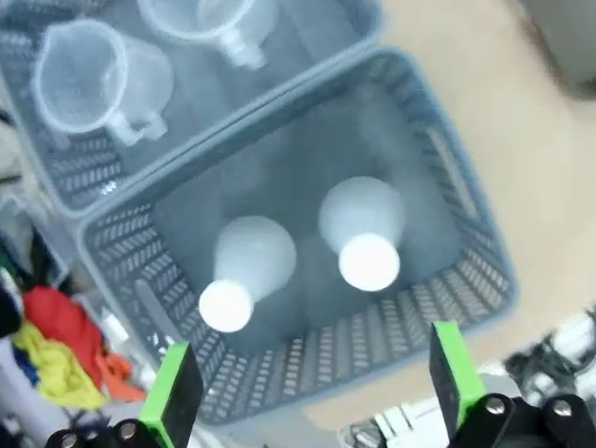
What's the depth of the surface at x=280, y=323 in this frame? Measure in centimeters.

45.2cm

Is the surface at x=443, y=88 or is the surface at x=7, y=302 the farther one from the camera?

the surface at x=7, y=302

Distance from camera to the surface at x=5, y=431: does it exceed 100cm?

yes

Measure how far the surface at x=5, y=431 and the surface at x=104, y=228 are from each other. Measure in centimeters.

222.2cm

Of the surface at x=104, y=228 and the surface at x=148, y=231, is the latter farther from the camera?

yes

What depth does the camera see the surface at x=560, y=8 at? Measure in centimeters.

34.5cm

